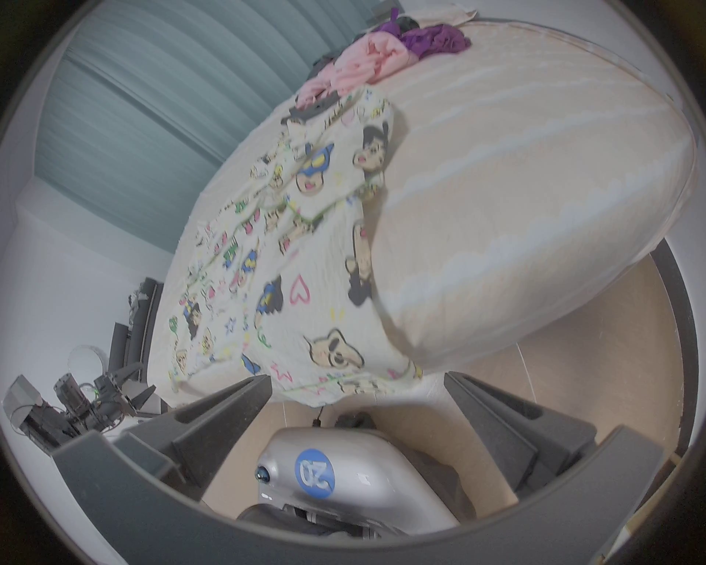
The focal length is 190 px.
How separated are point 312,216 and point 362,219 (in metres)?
0.067

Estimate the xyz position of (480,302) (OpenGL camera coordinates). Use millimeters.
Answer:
(78, -12, -103)

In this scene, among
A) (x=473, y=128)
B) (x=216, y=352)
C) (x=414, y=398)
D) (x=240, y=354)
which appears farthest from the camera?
(x=414, y=398)

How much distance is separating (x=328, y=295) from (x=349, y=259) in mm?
29

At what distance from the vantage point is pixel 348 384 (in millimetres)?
148

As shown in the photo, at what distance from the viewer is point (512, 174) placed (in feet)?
0.314

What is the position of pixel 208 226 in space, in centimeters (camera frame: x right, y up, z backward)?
(-41.8, 16.6, -46.1)

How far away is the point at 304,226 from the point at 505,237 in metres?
0.167

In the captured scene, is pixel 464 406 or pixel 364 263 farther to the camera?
pixel 364 263

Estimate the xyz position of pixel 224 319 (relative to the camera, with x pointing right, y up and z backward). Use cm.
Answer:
(-16.7, -4.7, -21.8)

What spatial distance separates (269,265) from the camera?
19.2 centimetres

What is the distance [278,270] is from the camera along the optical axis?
6.99 inches

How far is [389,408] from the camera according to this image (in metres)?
0.467

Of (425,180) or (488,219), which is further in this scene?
(425,180)

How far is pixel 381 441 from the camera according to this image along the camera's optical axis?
0.259 meters

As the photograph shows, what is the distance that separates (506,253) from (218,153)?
200.1cm

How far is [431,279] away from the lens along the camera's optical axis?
0.362 feet

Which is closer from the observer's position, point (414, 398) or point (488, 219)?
point (488, 219)

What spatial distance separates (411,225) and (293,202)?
0.416 ft

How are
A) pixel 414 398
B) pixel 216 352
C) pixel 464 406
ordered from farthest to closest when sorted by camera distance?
pixel 414 398
pixel 216 352
pixel 464 406

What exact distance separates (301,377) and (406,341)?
9.7 cm

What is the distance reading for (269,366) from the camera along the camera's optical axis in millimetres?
163

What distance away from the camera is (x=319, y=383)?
151mm
